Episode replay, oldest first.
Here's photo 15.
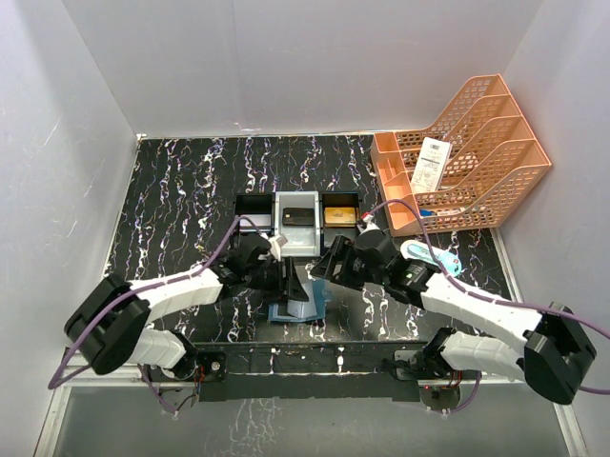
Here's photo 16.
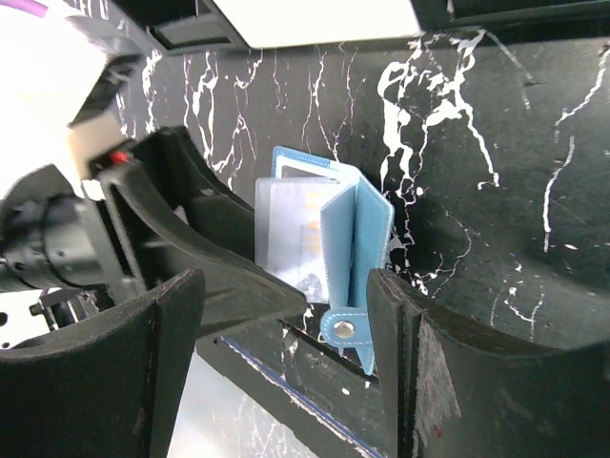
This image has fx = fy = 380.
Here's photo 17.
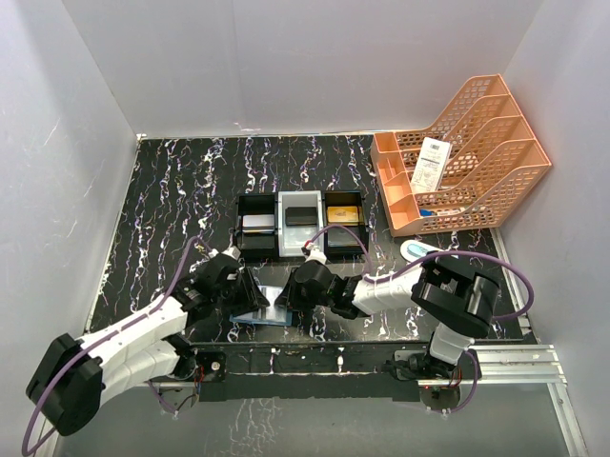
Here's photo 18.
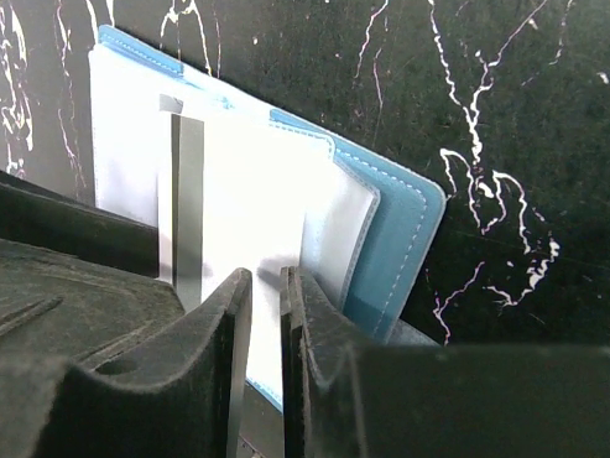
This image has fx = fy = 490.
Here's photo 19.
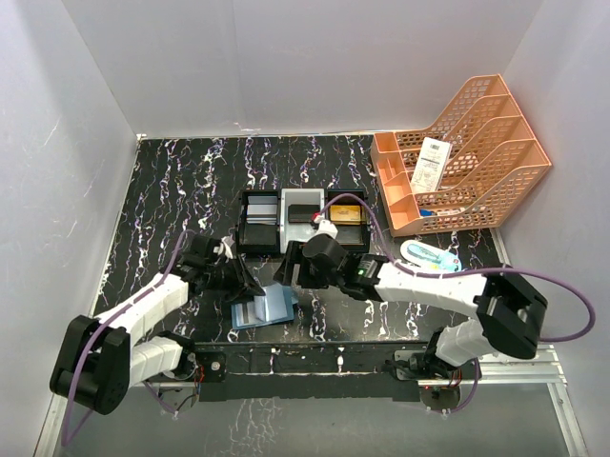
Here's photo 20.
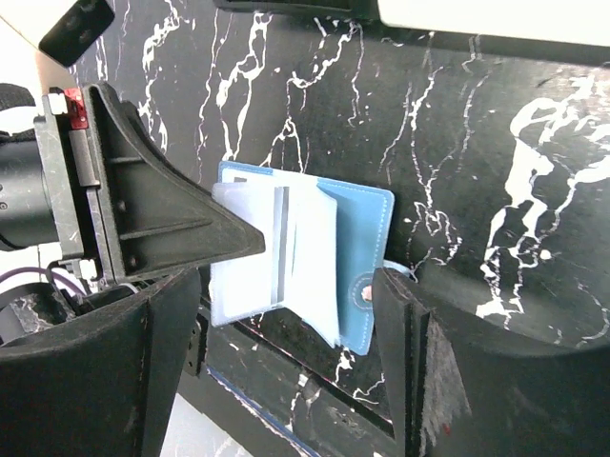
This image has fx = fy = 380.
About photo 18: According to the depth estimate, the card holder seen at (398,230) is 12.4 centimeters from the camera.
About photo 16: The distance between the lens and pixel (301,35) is 21.2 centimeters.
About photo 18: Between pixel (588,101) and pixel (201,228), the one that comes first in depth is pixel (588,101).
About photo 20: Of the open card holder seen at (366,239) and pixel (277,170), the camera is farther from pixel (277,170).
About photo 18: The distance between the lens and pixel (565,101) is 9.4 centimeters.
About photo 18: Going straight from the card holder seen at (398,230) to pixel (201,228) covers 7.1 centimeters.
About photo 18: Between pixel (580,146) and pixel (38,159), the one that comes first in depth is pixel (580,146).
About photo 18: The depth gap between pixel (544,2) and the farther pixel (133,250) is 8.7 centimeters.
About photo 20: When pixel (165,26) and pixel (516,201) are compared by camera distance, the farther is pixel (165,26).
